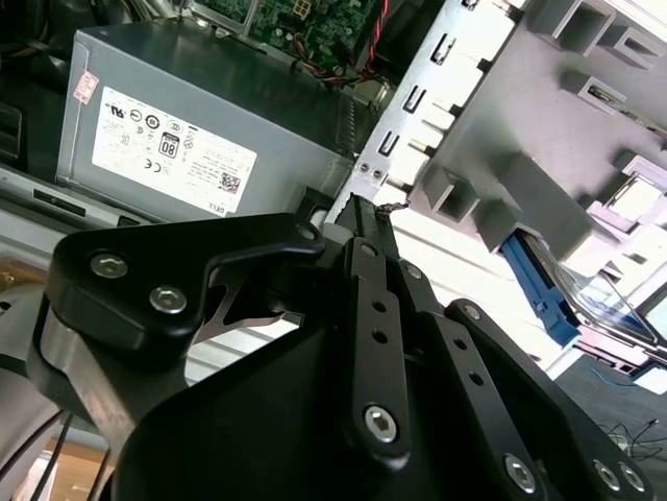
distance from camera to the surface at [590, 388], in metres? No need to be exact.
around 1.69 m

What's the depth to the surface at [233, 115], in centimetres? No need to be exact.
around 20 cm

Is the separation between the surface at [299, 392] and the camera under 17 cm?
yes

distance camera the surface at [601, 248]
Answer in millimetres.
around 241 mm

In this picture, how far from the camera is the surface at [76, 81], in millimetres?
around 191 mm

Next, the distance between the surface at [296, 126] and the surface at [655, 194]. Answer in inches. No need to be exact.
around 13 in

